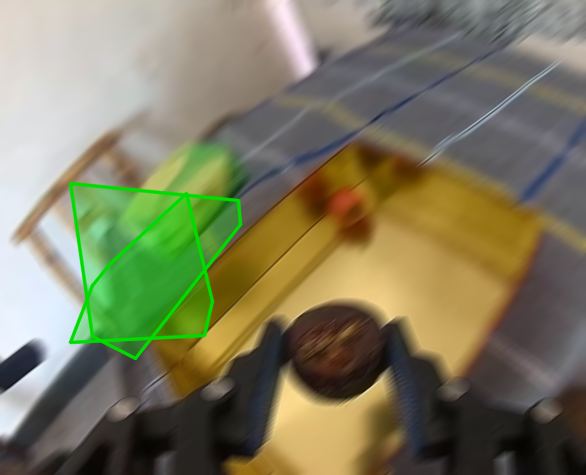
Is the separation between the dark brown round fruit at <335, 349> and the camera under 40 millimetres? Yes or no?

no

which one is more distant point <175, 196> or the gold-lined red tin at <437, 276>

point <175, 196>

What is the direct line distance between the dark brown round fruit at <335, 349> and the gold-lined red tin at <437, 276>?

151 millimetres

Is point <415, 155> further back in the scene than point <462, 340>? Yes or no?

yes

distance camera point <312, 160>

347 millimetres

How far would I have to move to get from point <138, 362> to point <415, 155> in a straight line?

340 millimetres

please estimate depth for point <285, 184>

324 millimetres

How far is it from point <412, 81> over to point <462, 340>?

373 millimetres

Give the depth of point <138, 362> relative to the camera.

268 millimetres

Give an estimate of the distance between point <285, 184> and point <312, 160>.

48 millimetres

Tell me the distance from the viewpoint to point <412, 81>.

403 millimetres

